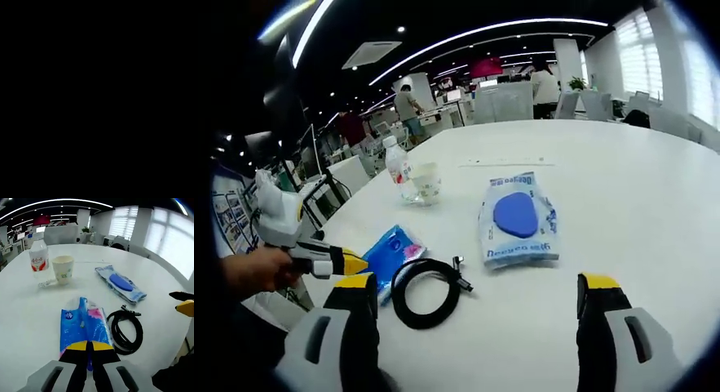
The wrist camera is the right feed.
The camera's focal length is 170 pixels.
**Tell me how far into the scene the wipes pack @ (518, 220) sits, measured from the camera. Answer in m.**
0.325 meters.

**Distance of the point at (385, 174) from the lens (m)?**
0.884 meters.

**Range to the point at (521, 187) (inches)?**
15.8 inches.

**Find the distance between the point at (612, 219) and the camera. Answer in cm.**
27.4 centimeters.

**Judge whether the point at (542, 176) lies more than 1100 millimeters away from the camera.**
No.

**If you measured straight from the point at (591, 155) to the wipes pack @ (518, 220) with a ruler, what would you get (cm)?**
47.4 centimeters.

